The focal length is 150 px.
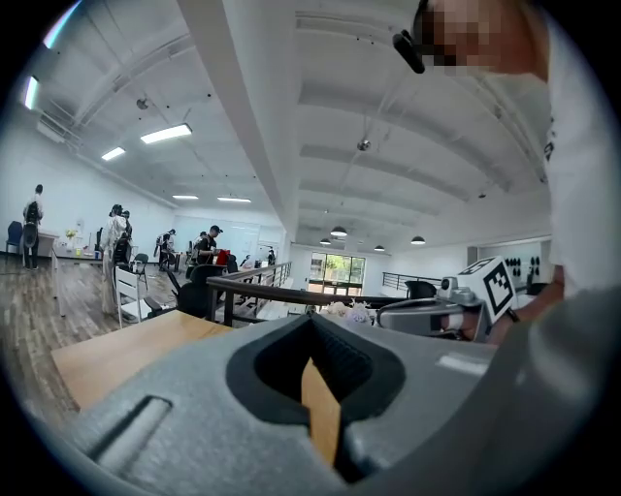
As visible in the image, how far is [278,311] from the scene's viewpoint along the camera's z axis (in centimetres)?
302.6

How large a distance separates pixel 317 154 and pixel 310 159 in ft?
1.080

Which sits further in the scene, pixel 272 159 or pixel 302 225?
pixel 302 225

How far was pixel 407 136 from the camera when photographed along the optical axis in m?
2.215

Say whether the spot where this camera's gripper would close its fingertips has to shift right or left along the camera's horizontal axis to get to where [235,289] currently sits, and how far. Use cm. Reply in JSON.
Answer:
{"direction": "left", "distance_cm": 50.4}

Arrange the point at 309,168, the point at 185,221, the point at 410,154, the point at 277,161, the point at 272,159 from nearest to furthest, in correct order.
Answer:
the point at 272,159 → the point at 277,161 → the point at 410,154 → the point at 309,168 → the point at 185,221

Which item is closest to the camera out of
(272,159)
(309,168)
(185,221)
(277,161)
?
(272,159)

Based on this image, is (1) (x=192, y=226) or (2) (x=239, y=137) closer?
(2) (x=239, y=137)

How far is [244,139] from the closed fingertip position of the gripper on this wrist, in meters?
1.487

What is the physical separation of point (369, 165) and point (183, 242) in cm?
711.6

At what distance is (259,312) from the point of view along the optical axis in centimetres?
242.6

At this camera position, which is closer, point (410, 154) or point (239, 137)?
point (239, 137)

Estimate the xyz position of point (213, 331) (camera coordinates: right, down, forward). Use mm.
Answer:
(-536, 476, 658)

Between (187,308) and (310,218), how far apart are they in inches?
232.82

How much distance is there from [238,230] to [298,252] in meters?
2.671

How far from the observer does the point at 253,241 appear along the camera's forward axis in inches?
215.94

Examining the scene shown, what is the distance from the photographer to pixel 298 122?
2.347 metres

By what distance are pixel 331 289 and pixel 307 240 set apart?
7.793ft

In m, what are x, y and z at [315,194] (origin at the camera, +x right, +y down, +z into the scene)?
(0.183, -1.863, 5.045)

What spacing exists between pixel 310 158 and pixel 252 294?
141.21 inches

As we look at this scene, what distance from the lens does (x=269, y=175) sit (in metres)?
1.654

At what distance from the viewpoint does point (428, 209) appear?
16.007 ft

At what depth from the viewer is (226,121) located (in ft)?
7.196

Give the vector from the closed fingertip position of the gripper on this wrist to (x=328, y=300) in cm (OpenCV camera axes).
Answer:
(10.7, 30.0, 79.9)

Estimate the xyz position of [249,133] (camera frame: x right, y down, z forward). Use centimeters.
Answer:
(-49.8, -93.0, 97.4)

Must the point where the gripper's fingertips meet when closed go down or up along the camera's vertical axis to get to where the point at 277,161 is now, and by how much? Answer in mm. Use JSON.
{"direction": "up", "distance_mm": 1130}

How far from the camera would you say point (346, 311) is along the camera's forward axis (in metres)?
0.608
